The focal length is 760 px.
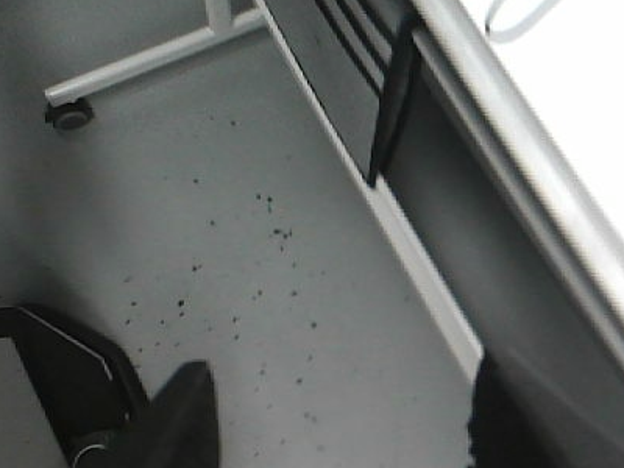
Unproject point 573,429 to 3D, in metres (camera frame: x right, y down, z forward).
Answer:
(0.030, 0.023, 0.088)

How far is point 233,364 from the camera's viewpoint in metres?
1.10

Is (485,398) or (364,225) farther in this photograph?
(364,225)

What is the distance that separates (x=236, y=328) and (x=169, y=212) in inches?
8.12

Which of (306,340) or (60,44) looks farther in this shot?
(60,44)

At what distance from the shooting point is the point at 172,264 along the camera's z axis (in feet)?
3.76

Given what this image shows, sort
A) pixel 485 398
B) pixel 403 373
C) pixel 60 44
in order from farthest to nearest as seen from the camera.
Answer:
pixel 60 44
pixel 403 373
pixel 485 398

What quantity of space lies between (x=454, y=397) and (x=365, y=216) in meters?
0.29

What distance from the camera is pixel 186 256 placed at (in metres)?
1.15

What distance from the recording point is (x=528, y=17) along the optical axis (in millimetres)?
321

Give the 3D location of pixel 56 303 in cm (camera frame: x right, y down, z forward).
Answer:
(-36.6, 9.9, 112.9)

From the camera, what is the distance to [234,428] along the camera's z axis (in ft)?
3.53

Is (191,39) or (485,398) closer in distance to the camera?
(485,398)

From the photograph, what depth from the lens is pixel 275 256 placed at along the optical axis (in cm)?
114.7

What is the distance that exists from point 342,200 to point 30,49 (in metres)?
0.56

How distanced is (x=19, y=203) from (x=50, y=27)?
12.06 inches

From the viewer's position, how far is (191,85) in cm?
123.1

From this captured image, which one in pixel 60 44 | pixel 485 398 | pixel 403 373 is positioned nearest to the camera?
pixel 485 398

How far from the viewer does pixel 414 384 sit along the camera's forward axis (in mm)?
1091

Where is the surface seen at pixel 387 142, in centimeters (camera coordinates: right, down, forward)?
(6.4, -7.7, 64.2)

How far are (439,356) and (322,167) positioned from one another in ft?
1.11

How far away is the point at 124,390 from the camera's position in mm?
998

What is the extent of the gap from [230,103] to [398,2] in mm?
770
